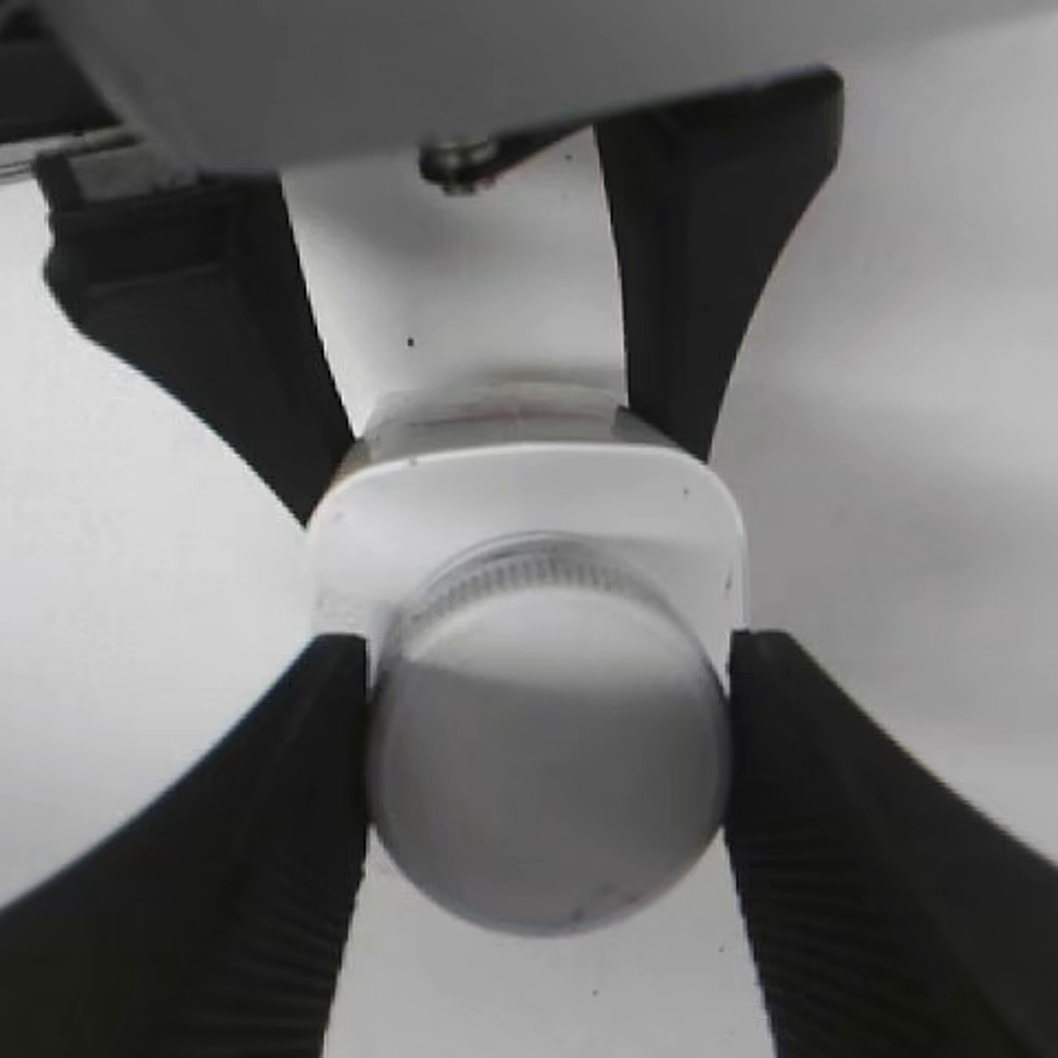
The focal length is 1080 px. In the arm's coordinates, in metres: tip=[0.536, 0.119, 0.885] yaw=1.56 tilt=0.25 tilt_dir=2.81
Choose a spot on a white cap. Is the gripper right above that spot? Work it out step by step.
White cap: at (549, 770)
Going straight down, the gripper lands at: (552, 716)
Gap right in the picture ≈ -0.001 m
Gap up in the picture ≈ 0.000 m
Picture right, in the arm's axes = (cos(yaw), sin(yaw)) = (cos(1.56), sin(1.56)) = (0.011, 1.000)
Picture up, in the arm's axes = (-sin(yaw), cos(yaw)) = (-1.000, 0.011)
Move = gap right * picture right + gap up * picture up = -0.001 * (0.011, 1.000) + 0.000 * (-1.000, 0.011) = (0.000, -0.001) m
Goal = tip + move = (0.536, 0.119) + (0.000, -0.001) = (0.536, 0.118) m
Distance to move = sqrt(0.000^2 + (-0.001)^2) = 0.001 m
Lined up (within 0.02 m)? 0.001 < 0.02, so yes
